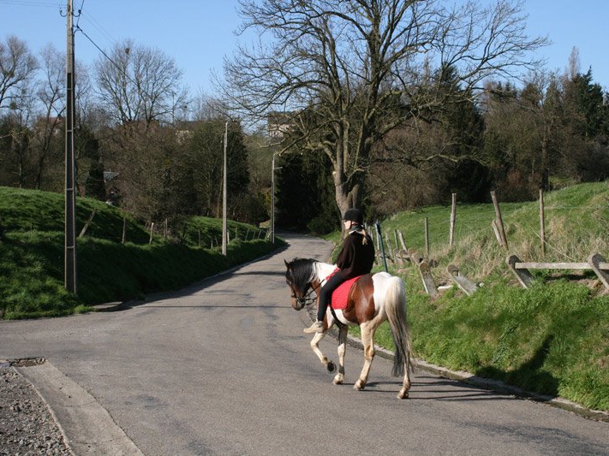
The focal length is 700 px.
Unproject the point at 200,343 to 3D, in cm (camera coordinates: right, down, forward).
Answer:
(-221, 245, 1474)

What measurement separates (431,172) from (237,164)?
30.8 metres

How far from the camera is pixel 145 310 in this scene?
21.8 m

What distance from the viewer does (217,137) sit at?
71.3m

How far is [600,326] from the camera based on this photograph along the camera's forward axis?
9.98 m

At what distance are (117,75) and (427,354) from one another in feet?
227

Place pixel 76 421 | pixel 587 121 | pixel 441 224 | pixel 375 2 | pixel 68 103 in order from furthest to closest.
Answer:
1. pixel 587 121
2. pixel 441 224
3. pixel 375 2
4. pixel 68 103
5. pixel 76 421

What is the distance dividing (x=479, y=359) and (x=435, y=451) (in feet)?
16.9

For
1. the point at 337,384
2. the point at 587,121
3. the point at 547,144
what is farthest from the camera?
the point at 587,121

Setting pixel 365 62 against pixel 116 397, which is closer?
pixel 116 397

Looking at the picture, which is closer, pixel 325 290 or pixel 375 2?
pixel 325 290

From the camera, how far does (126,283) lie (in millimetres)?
26392

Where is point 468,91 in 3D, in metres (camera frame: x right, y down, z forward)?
(7.20, -6.03, 30.56)

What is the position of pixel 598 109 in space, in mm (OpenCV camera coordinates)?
(31809, -12891, 75021)

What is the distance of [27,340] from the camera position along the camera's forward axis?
15.3 m

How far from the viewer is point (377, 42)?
30862 mm

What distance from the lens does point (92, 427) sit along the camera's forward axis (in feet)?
25.1

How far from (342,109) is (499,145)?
3319 cm

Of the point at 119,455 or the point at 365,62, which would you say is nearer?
the point at 119,455

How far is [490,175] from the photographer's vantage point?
60072mm

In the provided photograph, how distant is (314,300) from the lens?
1191cm

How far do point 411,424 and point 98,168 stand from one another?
61.9m

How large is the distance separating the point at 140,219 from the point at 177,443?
35.4 metres
